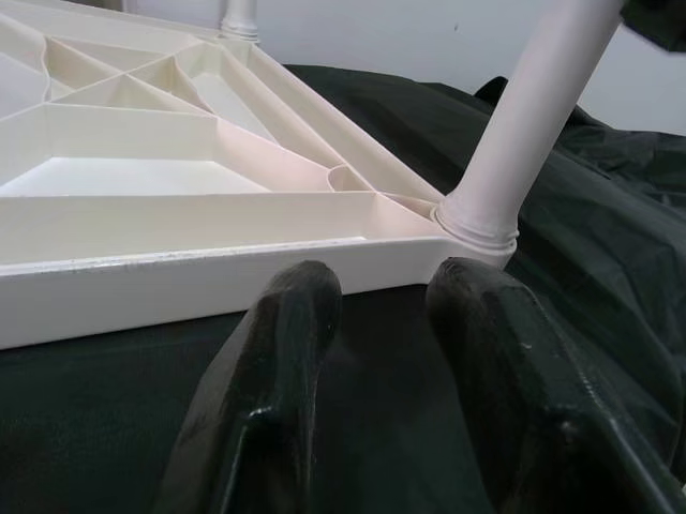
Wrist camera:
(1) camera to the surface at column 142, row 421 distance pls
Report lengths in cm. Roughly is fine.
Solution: About 14cm from the camera.
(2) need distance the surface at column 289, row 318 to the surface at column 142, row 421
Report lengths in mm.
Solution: Estimated: 99mm.
